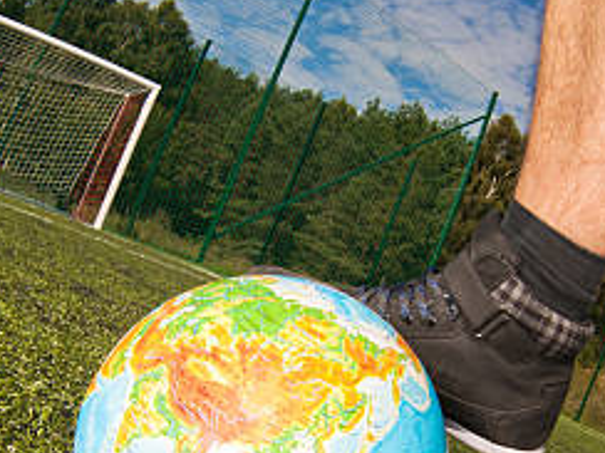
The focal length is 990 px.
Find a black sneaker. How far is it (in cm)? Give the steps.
Pixel: (484, 345)
Edge pixels: (435, 271), (549, 436)
Apparent size = √((549 − 435)² + (436 − 271)²) = 201 px
True size ≈ 12.9 cm
Distance = focal length × true size ÷ apparent size = 990 × 12.9 ÷ 201 = 63.5 cm
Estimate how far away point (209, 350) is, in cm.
58.8
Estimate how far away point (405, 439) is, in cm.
59.1
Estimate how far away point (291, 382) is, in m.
0.579
